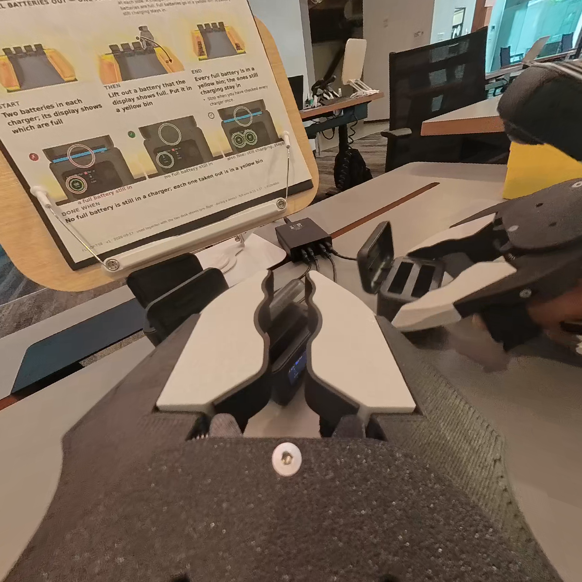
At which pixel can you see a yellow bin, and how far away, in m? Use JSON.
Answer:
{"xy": [535, 170], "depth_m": 0.370}

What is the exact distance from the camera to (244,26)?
281 millimetres

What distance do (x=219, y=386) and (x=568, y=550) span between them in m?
0.196

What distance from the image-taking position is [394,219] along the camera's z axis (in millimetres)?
446

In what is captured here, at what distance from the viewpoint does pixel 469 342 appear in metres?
0.222

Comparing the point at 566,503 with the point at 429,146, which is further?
the point at 429,146

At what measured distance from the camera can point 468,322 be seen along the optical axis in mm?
239

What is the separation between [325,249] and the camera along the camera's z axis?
0.379m

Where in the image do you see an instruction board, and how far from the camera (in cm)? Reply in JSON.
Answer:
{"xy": [142, 126], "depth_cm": 25.4}

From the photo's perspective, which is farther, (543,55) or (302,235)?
(543,55)

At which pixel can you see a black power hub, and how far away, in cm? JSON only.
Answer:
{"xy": [302, 233], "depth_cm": 41.1}

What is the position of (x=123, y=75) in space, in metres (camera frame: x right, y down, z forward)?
(-0.169, -0.216, 0.245)

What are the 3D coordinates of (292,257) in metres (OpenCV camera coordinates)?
(0.002, -0.053, 0.384)

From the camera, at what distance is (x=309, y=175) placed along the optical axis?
1.055 feet

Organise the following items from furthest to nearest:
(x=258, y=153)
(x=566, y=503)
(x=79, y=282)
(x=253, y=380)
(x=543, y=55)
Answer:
(x=543, y=55), (x=258, y=153), (x=79, y=282), (x=566, y=503), (x=253, y=380)

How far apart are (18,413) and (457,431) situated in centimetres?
38.6

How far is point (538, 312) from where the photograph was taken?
0.509 ft

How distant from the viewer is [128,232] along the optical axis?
0.836 feet

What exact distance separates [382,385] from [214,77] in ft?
1.164

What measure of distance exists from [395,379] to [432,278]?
7.36 inches
